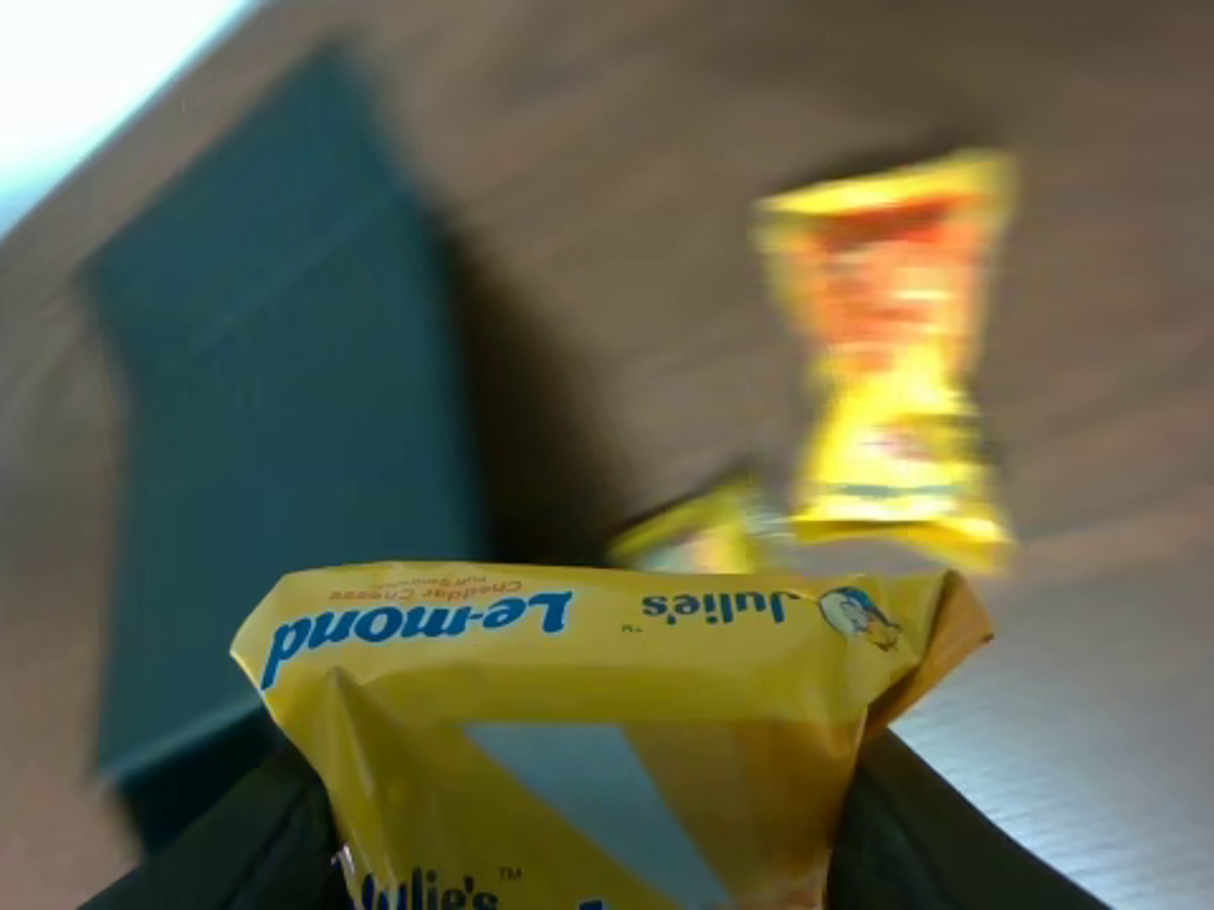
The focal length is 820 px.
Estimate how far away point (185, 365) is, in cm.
37.8
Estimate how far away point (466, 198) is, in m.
0.321
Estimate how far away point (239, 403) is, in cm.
34.3
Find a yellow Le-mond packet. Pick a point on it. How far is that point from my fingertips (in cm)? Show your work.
Where the fingertips would meet: at (575, 752), depth ≈ 9.5 cm
Yellow Le-mond packet: at (878, 241), depth ≈ 24.1 cm
Forward = object depth − fingertip depth = 24.1 − 9.5 = 14.6 cm
Right of the fingertips ≈ 8.9 cm
Down from the fingertips ≈ -9.7 cm
Total distance = √(forward² + right² + down²) = √(14.6² + 8.9² + (-9.7)²) = 19.7 cm
